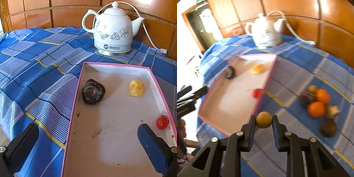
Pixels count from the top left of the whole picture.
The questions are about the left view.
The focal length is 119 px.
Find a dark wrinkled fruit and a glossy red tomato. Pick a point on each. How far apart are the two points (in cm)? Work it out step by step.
Dark wrinkled fruit: at (93, 91), depth ≈ 23.7 cm
Glossy red tomato: at (162, 122), depth ≈ 18.6 cm
Difference in the image plane ≈ 14.3 cm
Depth difference = 23.7 − 18.6 = 5.1 cm
Straight-line distance = √(difference in the image plane² + depth difference²) = √(14.3² + 5.1²) = 15.2 cm
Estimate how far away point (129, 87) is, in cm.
27.7
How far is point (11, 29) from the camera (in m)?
1.080
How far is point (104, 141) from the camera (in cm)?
18.8
